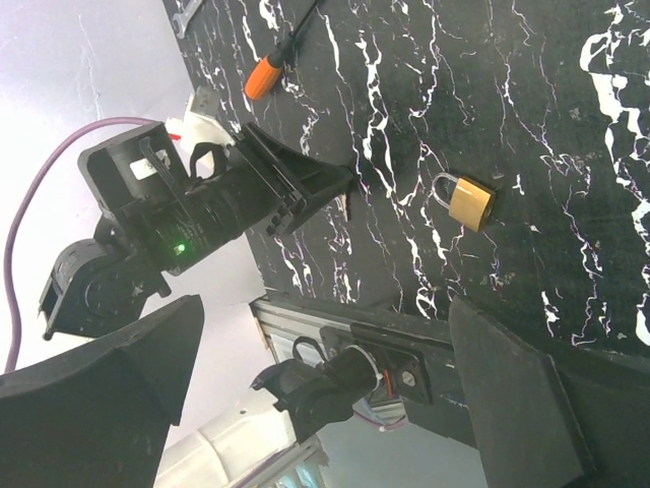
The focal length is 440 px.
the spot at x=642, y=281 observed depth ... 11.0 in.
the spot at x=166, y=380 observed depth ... 4.6 in.
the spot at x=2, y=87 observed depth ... 23.8 in.
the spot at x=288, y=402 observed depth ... 18.4 in.
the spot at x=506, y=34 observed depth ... 11.4 in.
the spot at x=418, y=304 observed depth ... 18.2 in.
